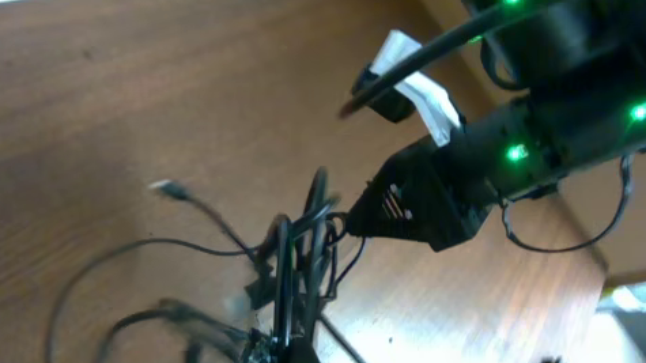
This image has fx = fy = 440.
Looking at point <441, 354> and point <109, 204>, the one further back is point <441, 354>.
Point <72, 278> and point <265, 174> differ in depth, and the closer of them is point <72, 278>.
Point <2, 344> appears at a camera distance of 29.9 cm.
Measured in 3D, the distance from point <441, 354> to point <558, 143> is 38.3 cm.
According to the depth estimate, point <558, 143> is 24.9 cm from the camera.
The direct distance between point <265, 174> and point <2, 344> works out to 29.6 cm.
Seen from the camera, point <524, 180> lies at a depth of 26.4 cm.
